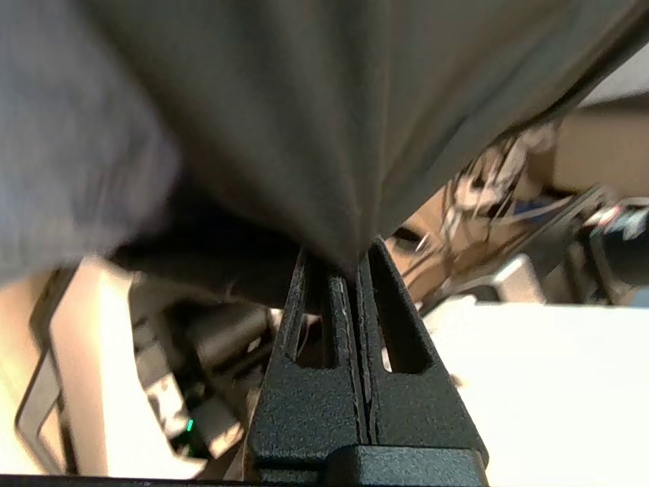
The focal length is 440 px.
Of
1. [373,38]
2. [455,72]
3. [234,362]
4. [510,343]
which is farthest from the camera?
[234,362]

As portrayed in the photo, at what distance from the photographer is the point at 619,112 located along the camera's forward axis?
110.5 cm

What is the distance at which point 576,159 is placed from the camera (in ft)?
3.986

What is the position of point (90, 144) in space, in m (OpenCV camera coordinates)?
(-0.088, -0.037, 0.160)

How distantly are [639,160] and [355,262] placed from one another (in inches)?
49.59

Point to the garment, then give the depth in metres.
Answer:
(309, 135), 0.119 metres

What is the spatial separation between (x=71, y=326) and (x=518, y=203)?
1.211m

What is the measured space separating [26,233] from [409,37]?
154 mm

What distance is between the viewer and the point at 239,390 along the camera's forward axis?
63.8 centimetres

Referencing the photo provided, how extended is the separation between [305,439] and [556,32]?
0.208 metres

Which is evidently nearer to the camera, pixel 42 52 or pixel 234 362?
pixel 42 52

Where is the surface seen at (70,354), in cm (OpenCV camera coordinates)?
(-27.5, 12.0, 45.8)

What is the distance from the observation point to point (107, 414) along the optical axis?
1.567 ft

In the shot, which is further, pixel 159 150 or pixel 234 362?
pixel 234 362

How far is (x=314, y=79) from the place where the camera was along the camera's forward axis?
115 millimetres

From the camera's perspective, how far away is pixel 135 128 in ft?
0.547

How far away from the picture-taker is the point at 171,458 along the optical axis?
1.797 feet

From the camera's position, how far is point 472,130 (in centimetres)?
18.1
